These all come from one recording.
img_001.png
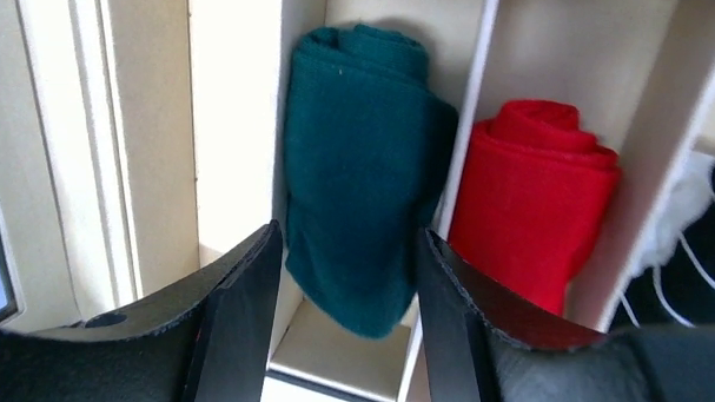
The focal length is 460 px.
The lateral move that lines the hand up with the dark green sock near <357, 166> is 0.003 m right.
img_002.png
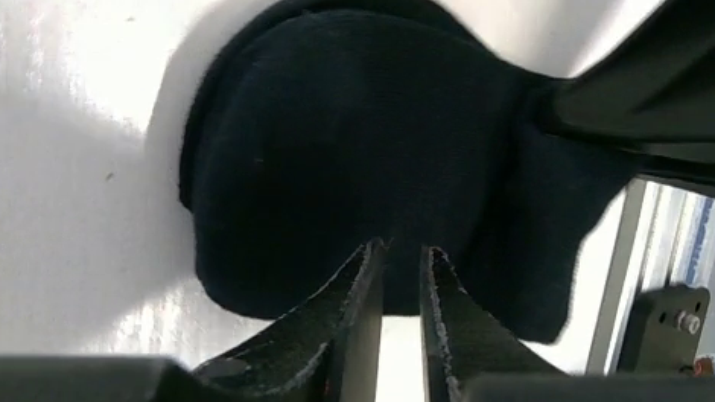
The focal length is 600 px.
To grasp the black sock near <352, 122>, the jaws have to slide left.
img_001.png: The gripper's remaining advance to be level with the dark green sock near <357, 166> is 0.011 m.
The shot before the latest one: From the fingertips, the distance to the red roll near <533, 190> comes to 0.059 m.
